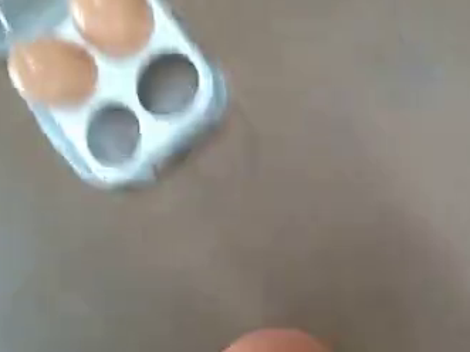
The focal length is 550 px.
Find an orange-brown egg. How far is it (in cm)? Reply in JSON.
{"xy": [54, 71], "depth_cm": 30.8}
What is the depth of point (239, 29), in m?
0.34
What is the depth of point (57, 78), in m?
0.31
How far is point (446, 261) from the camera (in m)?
0.33
